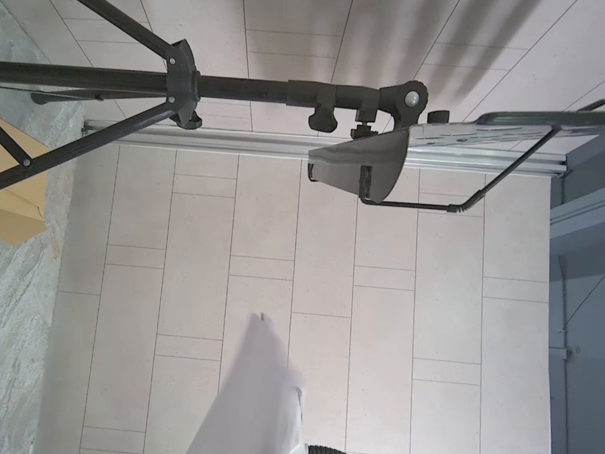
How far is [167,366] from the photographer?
624 millimetres

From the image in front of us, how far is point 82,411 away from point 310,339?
1.467ft

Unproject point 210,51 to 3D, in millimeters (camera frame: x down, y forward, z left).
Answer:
(-233, 527, 137)

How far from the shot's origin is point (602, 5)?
0.47 meters

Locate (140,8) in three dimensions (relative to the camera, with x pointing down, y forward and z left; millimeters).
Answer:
(-260, 464, 212)

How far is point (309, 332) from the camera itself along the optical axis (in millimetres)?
666

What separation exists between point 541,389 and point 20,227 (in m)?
0.92

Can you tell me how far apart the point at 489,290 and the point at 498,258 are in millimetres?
62

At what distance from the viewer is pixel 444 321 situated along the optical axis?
27.43 inches

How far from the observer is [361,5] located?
46.3cm

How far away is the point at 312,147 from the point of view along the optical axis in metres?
0.72

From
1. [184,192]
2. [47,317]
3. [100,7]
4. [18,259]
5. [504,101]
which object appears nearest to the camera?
[100,7]

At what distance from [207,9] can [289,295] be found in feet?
1.46

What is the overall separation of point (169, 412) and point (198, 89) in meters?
0.54

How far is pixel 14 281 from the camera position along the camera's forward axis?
1.520ft

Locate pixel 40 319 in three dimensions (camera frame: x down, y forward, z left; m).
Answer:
(0.140, 0.521, 0.430)

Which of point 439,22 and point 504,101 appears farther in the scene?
point 504,101

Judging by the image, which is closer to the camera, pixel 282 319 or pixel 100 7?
pixel 100 7

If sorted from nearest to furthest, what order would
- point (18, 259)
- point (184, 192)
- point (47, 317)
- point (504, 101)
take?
point (18, 259), point (47, 317), point (504, 101), point (184, 192)

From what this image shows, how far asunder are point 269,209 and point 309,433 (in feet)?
1.33

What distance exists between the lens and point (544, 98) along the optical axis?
612 mm

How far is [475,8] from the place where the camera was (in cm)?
46.8

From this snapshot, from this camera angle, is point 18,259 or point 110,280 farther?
point 110,280
